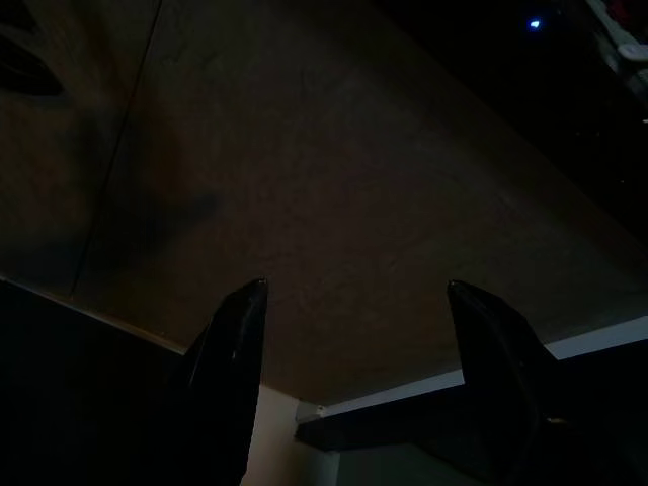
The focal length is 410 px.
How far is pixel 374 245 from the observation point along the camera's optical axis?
444mm

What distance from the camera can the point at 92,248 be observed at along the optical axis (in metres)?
0.57

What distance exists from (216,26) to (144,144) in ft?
0.49

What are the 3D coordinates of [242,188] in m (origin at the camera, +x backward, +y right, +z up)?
(-0.414, -0.081, 0.049)

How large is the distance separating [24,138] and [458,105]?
424mm

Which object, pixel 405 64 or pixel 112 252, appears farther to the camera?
pixel 112 252

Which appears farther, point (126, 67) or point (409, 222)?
point (409, 222)

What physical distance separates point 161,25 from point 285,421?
86.0 centimetres

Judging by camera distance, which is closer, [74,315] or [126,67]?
[126,67]

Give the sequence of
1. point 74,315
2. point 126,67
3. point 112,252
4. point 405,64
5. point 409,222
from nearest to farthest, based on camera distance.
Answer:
point 405,64, point 126,67, point 409,222, point 112,252, point 74,315

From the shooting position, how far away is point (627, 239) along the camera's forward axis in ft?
1.20

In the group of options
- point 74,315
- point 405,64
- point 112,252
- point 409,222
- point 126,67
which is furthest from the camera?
point 74,315

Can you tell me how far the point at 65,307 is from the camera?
2.599ft

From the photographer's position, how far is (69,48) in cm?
32.9

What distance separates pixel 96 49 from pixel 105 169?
14.5 centimetres

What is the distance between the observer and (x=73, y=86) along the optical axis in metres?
0.36

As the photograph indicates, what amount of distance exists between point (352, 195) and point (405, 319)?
0.755ft

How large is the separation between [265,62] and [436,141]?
146 millimetres

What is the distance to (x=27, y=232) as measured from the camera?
22.69 inches

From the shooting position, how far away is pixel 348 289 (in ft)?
1.70

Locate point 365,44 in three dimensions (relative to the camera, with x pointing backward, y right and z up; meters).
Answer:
(-0.282, 0.029, 0.133)

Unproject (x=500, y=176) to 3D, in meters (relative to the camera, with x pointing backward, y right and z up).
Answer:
(-0.342, 0.148, 0.051)

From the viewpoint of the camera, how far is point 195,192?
17.01 inches
